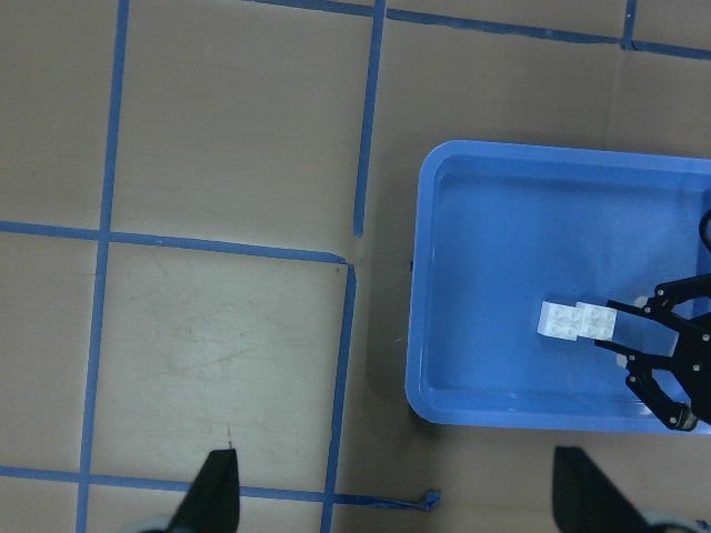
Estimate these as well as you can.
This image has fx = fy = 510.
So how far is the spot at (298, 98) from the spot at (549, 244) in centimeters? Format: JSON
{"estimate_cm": 28.6}

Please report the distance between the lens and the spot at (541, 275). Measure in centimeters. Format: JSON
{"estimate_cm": 51.2}

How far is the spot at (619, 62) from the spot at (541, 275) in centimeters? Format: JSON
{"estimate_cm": 22.5}

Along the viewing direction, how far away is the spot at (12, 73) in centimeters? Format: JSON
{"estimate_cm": 48.3}

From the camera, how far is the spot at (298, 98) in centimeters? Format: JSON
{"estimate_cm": 49.6}

